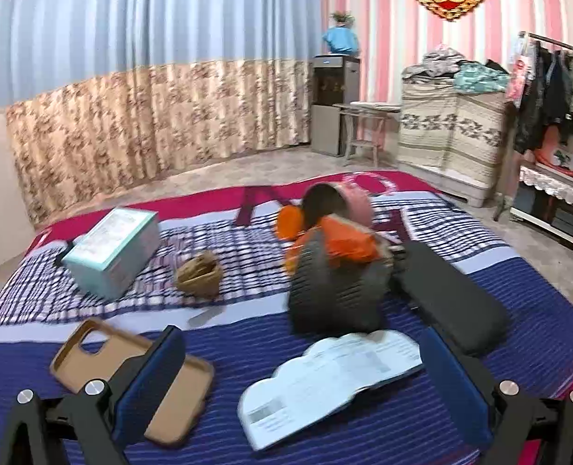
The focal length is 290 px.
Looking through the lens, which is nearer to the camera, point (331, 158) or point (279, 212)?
point (279, 212)

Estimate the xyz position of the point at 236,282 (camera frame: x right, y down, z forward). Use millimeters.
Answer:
(-52, 51, 291)

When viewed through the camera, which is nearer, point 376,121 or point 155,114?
point 155,114

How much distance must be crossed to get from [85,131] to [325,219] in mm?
2211

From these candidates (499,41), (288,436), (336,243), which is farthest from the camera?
(499,41)

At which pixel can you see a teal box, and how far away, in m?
(114, 244), 0.266 m

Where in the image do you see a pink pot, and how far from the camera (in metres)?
(347, 200), 0.297 metres

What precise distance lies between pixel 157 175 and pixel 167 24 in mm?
1286

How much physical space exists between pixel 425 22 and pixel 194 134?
2281 mm

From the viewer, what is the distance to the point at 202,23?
73.66 inches

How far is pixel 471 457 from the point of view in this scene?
0.113m

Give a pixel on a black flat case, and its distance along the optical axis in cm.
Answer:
(449, 296), 23.7 cm

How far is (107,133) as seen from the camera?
1.790m

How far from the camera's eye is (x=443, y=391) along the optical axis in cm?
7.5

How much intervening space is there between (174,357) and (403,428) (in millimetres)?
153

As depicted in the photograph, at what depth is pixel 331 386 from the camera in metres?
0.164

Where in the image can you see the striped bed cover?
(253,458)

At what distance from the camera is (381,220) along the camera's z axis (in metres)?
0.388

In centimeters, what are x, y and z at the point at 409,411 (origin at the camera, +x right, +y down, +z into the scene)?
(8.4, 12.3, 15.7)

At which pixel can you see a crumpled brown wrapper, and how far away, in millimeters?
(198,272), 249 millimeters

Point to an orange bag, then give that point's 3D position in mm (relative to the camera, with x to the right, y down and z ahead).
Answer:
(342, 242), at (42, 7, 215)

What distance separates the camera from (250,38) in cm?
219.8

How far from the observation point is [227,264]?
0.312 meters
